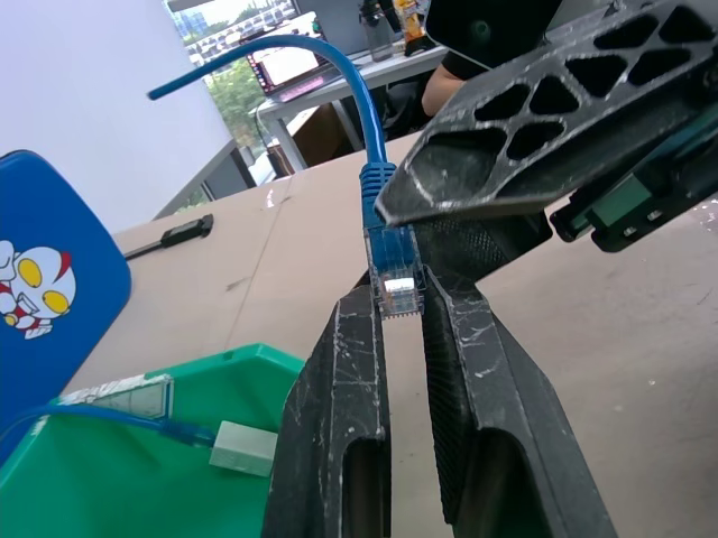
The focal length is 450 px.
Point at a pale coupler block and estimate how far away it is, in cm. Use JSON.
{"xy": [241, 447], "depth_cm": 23.5}
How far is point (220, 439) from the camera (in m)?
0.235
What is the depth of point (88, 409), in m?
0.236
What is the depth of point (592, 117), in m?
0.073
